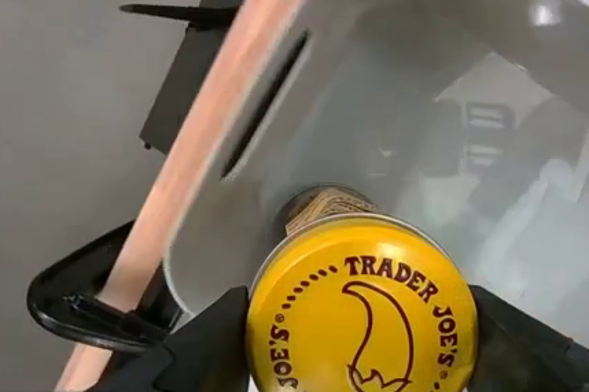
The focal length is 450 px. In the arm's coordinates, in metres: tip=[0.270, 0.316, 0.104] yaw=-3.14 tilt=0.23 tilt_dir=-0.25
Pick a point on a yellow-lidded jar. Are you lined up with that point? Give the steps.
Yellow-lidded jar: at (363, 343)
Spot straight below the gripper: (352, 311)
Offset right in the picture ≈ 0.005 m
Offset up in the picture ≈ 0.006 m (as if seen from straight overhead; perspective puts the point's pixel below the landing spot)
Picture right, in the arm's axes = (cos(yaw), sin(yaw)) = (cos(-3.14), sin(-3.14)) = (-1.000, -0.002)
Picture up, in the arm's axes = (-sin(yaw), cos(yaw)) = (0.002, -1.000)
Move = offset right · picture right + offset up · picture up = 0.005 · (-1.000, -0.002) + 0.006 · (0.002, -1.000) = (-0.005, -0.006) m
New position = tip + move = (0.270, 0.316) + (-0.005, -0.006) = (0.265, 0.310) m
Distance to move = √((-0.005)² + (-0.006)²) = 0.008 m
Lined up (within 0.02 m)? 0.008 < 0.02, so yes
